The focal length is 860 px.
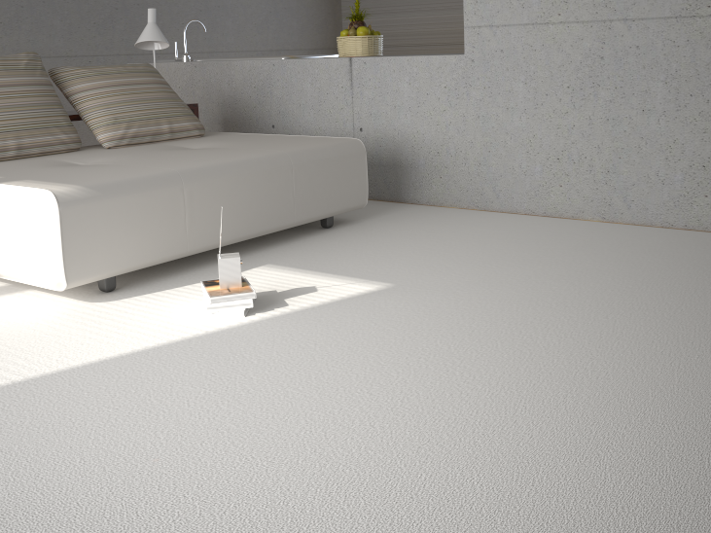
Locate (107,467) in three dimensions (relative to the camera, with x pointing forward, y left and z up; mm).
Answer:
(2379, 648, -521)

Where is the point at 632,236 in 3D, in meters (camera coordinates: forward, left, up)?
(4.65, -1.52, 0.16)

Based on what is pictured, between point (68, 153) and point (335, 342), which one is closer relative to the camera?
point (335, 342)

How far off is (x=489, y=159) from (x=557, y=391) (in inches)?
117

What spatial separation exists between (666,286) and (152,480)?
2.39 metres

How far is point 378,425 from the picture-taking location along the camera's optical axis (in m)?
2.53

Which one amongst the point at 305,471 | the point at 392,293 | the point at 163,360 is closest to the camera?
the point at 305,471

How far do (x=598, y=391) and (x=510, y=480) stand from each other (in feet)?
2.06

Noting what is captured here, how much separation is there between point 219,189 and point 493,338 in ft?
5.95

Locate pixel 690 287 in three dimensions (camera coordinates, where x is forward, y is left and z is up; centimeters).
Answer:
(368, -145, -9)

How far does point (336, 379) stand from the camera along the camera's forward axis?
2.88 meters

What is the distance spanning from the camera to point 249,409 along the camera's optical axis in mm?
2684

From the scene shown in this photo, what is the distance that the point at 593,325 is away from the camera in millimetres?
3268

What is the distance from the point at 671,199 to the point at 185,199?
2679 millimetres

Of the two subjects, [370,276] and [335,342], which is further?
[370,276]

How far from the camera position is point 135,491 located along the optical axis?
2.24m

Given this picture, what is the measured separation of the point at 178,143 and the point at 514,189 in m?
2.14

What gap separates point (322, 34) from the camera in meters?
10.8

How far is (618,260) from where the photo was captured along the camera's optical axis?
4.18m

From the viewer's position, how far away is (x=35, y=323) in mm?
3648

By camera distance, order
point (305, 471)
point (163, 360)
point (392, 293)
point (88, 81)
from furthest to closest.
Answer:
point (88, 81), point (392, 293), point (163, 360), point (305, 471)

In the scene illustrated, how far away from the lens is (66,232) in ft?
12.2

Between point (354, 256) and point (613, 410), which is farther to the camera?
point (354, 256)
